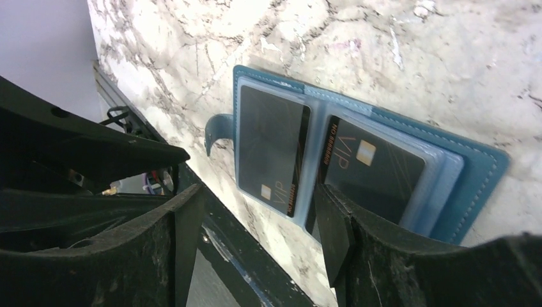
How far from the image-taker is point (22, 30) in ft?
1.594

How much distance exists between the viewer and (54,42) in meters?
0.522

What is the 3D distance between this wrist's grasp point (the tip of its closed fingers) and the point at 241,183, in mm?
76

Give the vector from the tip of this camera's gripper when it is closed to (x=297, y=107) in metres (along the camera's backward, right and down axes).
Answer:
(-0.013, 0.021, -0.046)

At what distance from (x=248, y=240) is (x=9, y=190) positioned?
0.641 ft

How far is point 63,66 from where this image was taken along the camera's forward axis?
553mm

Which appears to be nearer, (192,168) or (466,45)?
(466,45)

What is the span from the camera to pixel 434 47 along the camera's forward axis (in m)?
0.112

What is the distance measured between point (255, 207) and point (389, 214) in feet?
0.454

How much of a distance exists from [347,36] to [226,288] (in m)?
0.335

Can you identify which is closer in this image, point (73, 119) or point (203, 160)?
point (73, 119)

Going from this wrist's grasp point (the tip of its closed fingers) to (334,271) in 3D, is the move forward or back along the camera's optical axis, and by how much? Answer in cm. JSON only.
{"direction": "back", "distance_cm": 3.7}

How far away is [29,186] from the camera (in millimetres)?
160

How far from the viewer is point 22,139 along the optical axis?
0.158 m

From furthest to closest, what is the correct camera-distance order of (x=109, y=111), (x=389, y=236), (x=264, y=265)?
(x=109, y=111), (x=264, y=265), (x=389, y=236)

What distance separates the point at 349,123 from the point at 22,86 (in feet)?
2.174

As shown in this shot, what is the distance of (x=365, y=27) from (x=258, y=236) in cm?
19.9

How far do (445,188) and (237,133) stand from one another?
0.446ft

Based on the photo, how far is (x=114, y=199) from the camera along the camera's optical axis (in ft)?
0.498

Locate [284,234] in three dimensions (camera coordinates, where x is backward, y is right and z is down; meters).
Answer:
(-0.230, 0.009, 0.065)

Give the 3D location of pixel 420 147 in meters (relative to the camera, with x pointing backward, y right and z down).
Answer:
(-0.116, 0.062, -0.003)

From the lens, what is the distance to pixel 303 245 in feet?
0.705

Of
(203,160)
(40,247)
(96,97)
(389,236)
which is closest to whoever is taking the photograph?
(389,236)

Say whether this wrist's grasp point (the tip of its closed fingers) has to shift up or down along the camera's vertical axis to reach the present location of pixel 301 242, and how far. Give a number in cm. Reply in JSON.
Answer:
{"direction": "down", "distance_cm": 4.9}

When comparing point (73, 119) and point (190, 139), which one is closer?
point (73, 119)

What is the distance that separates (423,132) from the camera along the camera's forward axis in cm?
12.1

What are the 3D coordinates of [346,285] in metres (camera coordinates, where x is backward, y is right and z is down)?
(-0.096, 0.025, 0.045)
